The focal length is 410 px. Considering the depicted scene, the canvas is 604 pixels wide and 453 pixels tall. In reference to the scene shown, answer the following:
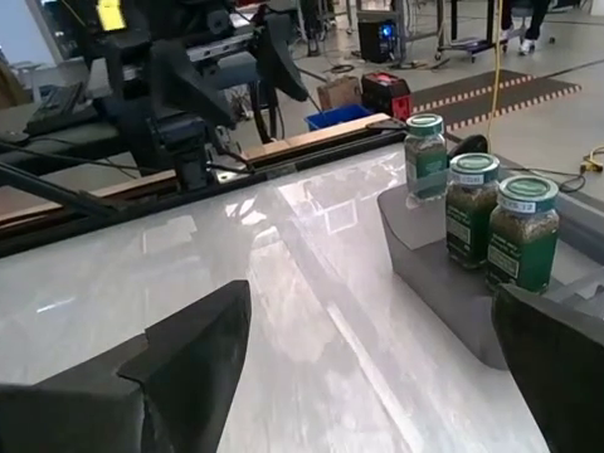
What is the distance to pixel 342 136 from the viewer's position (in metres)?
0.759

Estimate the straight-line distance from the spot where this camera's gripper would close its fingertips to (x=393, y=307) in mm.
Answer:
294

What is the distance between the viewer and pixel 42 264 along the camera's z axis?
1.937 ft

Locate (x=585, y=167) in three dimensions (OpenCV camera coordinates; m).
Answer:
(1.700, -0.351, 2.299)

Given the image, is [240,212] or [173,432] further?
[240,212]

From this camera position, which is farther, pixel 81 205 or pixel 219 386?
pixel 81 205

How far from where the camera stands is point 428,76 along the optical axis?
4392mm

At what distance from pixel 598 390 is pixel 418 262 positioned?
0.301 metres

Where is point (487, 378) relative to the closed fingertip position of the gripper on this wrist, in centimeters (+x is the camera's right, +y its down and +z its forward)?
(12.5, 9.9, 19.7)

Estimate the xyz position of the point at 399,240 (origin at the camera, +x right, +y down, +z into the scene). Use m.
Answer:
(0.094, 0.014, 0.383)

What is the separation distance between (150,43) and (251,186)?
14.65 inches

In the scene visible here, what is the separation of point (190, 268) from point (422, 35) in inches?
208.70

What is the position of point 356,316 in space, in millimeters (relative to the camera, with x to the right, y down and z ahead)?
(53, 86, 388)

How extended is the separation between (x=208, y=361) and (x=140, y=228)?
59.3 centimetres

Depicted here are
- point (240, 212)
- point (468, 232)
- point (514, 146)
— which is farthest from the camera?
point (514, 146)

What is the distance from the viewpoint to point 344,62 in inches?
188.07

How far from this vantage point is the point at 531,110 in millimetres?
3188

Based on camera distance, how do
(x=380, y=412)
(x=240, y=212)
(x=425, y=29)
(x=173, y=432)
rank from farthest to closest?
1. (x=425, y=29)
2. (x=240, y=212)
3. (x=380, y=412)
4. (x=173, y=432)

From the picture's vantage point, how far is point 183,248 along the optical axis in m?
0.556

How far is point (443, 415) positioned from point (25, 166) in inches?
35.23

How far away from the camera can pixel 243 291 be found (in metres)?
0.100

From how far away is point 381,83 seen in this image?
284.1 cm

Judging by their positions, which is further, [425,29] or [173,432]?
[425,29]

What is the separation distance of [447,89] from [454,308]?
13.255 feet

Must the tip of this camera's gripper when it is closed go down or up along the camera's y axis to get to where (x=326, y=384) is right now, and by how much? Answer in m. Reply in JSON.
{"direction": "down", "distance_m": 0.110}

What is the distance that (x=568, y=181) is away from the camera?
2195 mm

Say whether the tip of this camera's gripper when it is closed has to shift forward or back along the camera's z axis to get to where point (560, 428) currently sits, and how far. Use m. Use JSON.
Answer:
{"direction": "back", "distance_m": 0.033}
